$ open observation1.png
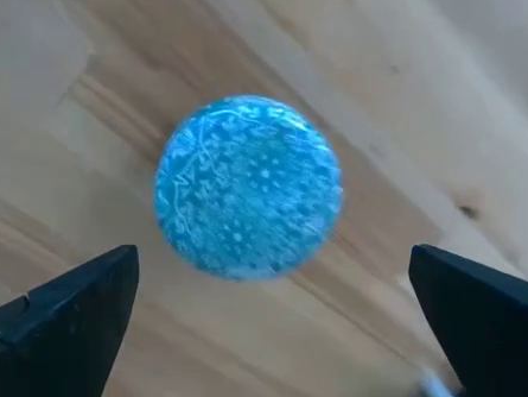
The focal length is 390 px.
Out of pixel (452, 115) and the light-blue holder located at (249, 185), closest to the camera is the light-blue holder located at (249, 185).
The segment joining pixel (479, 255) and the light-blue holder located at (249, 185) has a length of 14.3 centimeters.
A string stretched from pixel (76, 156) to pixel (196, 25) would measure 7.0 centimeters.
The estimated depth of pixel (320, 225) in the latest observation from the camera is 13.0 centimeters.
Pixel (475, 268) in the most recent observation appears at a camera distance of 9.1 centimeters.
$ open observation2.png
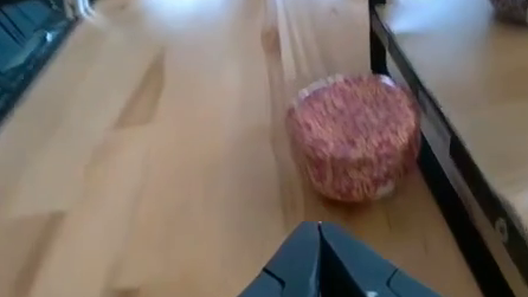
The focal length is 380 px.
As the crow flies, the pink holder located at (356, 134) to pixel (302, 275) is 10.9 centimeters.
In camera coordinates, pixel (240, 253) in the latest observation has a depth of 18.1 centimeters.
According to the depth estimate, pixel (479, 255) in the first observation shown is 20.1 centimeters from the camera.
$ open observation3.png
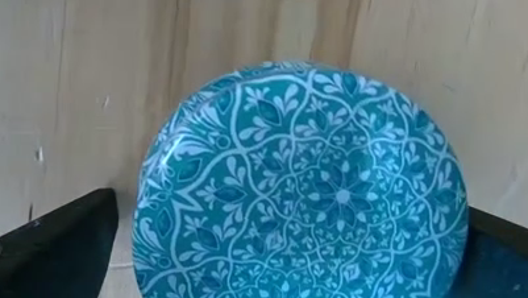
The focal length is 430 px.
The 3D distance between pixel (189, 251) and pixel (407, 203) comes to 4.1 centimeters.
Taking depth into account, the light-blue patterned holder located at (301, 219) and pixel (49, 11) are 7.0 centimeters apart.
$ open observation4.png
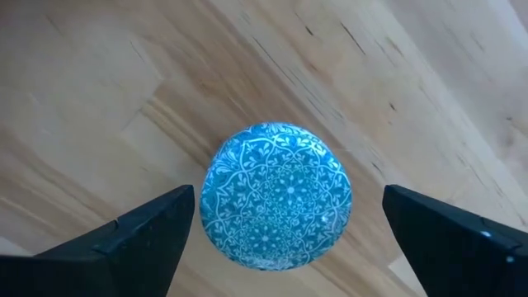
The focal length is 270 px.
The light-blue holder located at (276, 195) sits 10.4 centimeters from the camera.
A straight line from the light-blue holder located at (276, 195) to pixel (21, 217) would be 14.1 centimeters long.
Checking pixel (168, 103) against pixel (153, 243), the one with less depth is pixel (153, 243).
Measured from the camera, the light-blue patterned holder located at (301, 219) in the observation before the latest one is 8.0 centimeters away.
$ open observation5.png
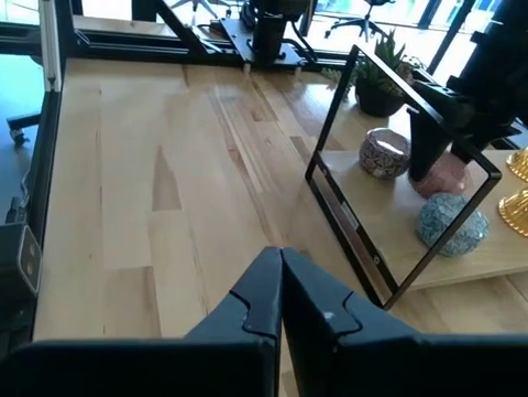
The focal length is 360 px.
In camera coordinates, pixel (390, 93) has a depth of 61.4 centimeters.
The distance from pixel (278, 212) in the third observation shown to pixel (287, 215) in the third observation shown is 0.2 centimeters.
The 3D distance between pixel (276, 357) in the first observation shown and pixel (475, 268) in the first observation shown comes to 14.1 centimeters.
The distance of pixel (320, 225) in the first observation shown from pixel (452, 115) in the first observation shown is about 8.8 centimeters.
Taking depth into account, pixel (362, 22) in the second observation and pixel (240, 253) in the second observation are 23.3 centimeters apart.
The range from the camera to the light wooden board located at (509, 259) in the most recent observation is 38.2 centimeters.
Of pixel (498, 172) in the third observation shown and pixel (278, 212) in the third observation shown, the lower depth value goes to pixel (278, 212) in the third observation shown.
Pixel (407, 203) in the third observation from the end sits 8.2 centimeters from the camera.
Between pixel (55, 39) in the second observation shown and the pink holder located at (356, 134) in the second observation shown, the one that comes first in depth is the pink holder located at (356, 134) in the second observation shown.
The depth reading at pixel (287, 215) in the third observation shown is 7.9 centimeters.
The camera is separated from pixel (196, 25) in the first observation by 14.1 centimeters.
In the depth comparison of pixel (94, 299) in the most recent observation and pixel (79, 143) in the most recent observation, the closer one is pixel (94, 299) in the most recent observation.
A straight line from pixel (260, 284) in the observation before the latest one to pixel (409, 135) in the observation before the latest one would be 12.5 centimeters long.
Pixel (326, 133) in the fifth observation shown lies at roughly 43.2 centimeters from the camera.
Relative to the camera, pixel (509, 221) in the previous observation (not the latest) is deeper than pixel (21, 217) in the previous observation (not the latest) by 2.5 centimeters.
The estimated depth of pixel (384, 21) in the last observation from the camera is 382.8 centimeters.
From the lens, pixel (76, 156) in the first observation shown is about 15.1 centimeters away.
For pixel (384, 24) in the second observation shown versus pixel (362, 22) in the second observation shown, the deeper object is pixel (362, 22) in the second observation shown.
